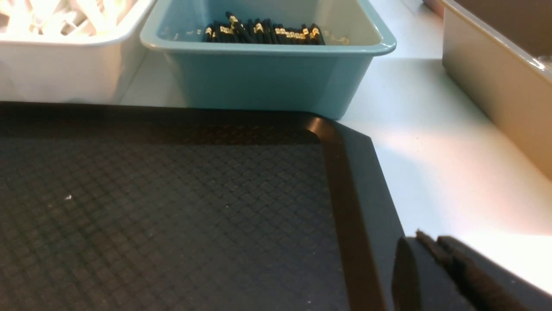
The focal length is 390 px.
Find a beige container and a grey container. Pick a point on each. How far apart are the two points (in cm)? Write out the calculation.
Beige container: at (497, 68), depth: about 41.0 cm
Grey container: at (255, 77), depth: about 37.8 cm
Gap in the image plane: about 25.0 cm
Depth gap = 41.0 - 37.8 = 3.2 cm
Total distance = sqrt(gap in the image plane^2 + depth gap^2) = sqrt(25.0^2 + 3.2^2) = 25.2 cm
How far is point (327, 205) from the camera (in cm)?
31.4
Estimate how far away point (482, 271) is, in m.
0.091
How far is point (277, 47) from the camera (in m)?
0.353
